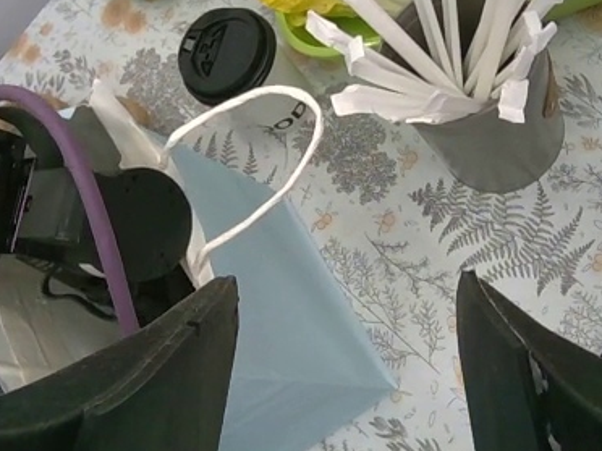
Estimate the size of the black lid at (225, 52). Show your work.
Real span ≈ 8.6 cm
Edges: (181, 72), (272, 31)
Span in the image = √((272 - 181)² + (72 - 31)²) = 100 px
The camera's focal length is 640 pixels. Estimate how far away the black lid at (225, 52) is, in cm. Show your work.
Distance from the camera = focal length × real span / span in the image = 640 × 8.6 / 100 = 55.0 cm
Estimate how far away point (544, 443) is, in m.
0.082
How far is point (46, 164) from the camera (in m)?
0.320
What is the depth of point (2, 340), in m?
0.364
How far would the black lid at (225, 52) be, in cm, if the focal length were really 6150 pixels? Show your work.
Distance from the camera = focal length × real span / span in the image = 6150 × 8.6 / 100 = 528.9 cm
